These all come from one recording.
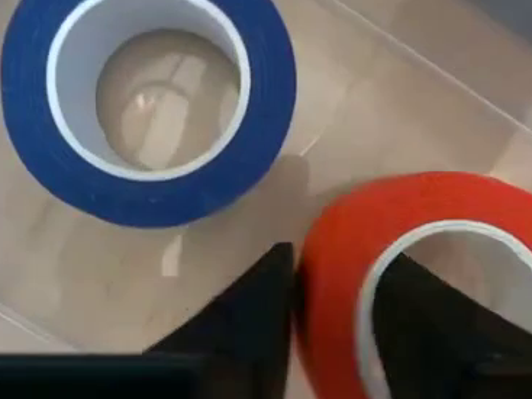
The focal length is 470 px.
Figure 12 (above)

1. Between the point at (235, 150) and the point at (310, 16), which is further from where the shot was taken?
The point at (310, 16).
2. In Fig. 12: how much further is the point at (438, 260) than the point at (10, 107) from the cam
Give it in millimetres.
22 millimeters.
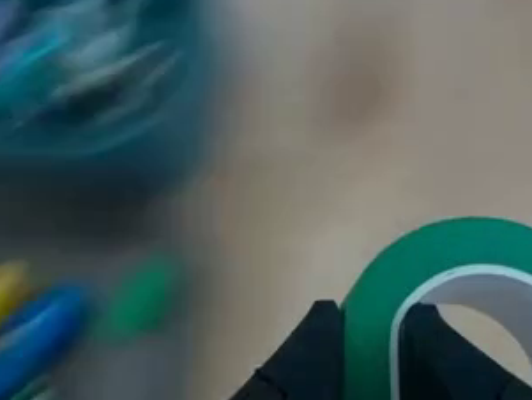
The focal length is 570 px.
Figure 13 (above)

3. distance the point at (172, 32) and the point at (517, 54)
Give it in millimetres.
208 millimeters.
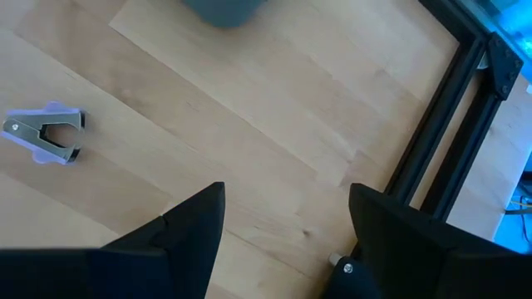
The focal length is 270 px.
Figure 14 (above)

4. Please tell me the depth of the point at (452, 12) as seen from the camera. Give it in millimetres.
316 millimeters.
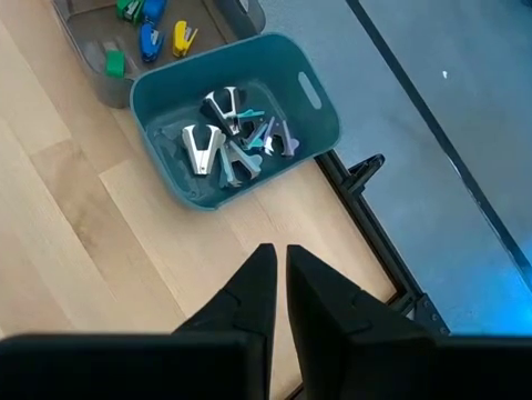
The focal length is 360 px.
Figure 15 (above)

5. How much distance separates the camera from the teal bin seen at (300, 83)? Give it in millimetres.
423 millimeters.
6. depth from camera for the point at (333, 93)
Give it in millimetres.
1603 millimeters.
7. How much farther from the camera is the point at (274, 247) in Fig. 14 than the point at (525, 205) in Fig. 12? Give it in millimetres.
167 millimeters.
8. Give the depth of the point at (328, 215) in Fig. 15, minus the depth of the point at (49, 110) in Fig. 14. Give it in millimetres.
265 millimeters.
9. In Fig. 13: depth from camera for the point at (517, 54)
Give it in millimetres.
321 millimeters.
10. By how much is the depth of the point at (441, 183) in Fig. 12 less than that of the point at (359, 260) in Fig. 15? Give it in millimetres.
375 millimeters.
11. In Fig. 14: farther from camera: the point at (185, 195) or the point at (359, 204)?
The point at (185, 195).
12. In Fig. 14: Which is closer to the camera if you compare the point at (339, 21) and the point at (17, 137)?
The point at (17, 137).
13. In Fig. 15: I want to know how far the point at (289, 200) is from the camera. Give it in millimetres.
450 millimeters.
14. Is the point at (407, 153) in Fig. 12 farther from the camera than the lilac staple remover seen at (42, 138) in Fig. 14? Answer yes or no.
No.
